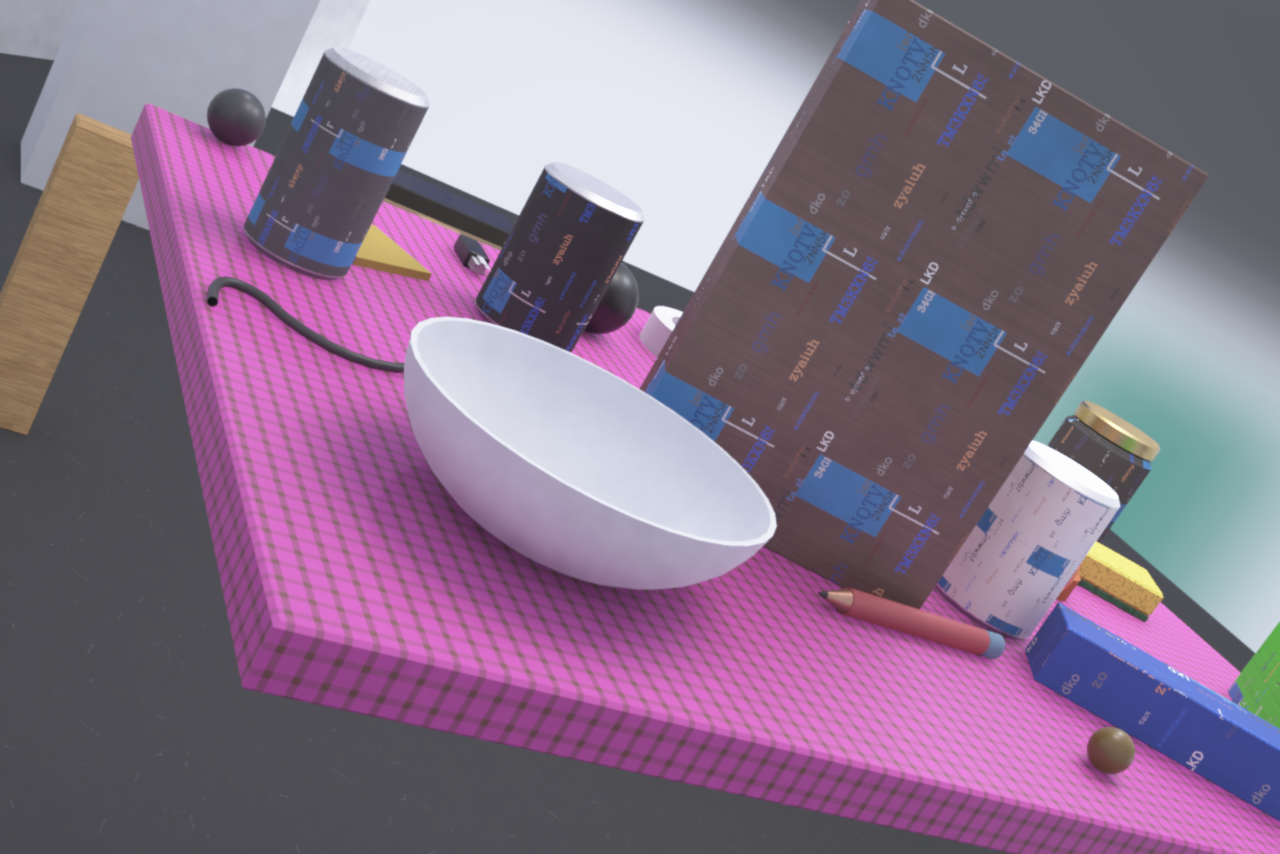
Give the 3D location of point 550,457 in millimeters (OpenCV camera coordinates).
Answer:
(-46, 16, 744)

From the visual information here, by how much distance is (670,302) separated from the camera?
584.6 centimetres

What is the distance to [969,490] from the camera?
0.82 metres

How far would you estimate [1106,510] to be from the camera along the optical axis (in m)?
0.89

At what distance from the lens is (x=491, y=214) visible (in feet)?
12.40

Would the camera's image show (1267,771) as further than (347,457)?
Yes

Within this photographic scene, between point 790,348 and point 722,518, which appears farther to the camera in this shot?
point 790,348

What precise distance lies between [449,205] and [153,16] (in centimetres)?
81.1

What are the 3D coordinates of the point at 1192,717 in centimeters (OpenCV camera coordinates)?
(32.9, 17.3, 86.0)

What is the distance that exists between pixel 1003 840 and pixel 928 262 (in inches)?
11.82

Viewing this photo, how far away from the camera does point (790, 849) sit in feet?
7.83

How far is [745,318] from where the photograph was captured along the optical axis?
789 millimetres

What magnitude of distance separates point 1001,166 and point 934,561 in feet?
0.74

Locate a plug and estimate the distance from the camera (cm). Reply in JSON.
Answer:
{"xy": [472, 255], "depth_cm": 104.6}

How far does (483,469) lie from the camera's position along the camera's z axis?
0.59 m

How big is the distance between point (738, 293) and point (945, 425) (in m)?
0.14

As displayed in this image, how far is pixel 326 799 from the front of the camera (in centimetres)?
188.0
